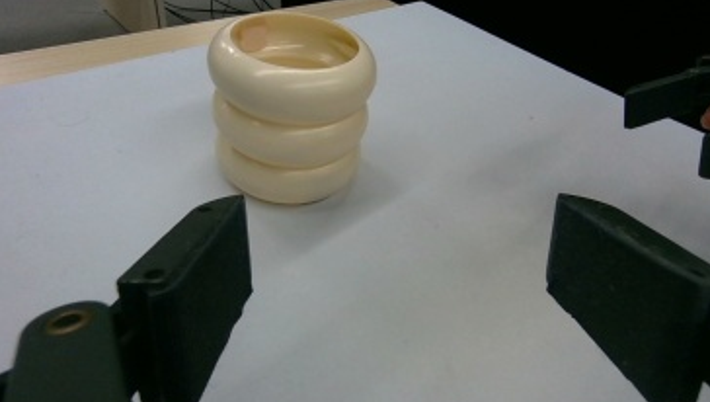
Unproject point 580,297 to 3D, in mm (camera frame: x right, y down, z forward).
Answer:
(47, 20, 87)

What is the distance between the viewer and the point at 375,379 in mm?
223

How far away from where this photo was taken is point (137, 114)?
1.151 ft

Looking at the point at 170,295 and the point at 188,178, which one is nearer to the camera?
the point at 170,295

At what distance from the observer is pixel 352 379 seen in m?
0.221

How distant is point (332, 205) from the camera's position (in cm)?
30.9

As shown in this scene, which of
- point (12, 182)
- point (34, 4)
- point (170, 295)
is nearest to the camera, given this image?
point (170, 295)

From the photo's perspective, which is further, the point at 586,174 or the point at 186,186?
the point at 586,174

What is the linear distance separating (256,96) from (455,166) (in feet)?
0.623

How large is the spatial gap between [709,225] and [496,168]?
182 millimetres

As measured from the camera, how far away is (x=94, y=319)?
0.210 feet

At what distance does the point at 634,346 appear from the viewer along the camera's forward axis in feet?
0.244

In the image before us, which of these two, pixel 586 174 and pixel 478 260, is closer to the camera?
pixel 478 260

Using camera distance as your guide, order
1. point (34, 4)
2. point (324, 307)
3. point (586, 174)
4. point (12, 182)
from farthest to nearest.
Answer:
1. point (34, 4)
2. point (586, 174)
3. point (12, 182)
4. point (324, 307)

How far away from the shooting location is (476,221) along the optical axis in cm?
31.8

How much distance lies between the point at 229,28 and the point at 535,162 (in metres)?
0.281

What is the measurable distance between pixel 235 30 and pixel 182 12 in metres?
2.082

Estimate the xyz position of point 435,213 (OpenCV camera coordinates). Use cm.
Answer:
(6.1, 0.9, 31.8)

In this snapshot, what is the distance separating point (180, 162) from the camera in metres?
0.317

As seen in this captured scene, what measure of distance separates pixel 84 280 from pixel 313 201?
14.4 centimetres

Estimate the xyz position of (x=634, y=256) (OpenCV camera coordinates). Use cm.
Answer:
(4.9, 1.0, 7.3)

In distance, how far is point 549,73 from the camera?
1.711ft

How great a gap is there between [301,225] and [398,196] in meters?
0.081
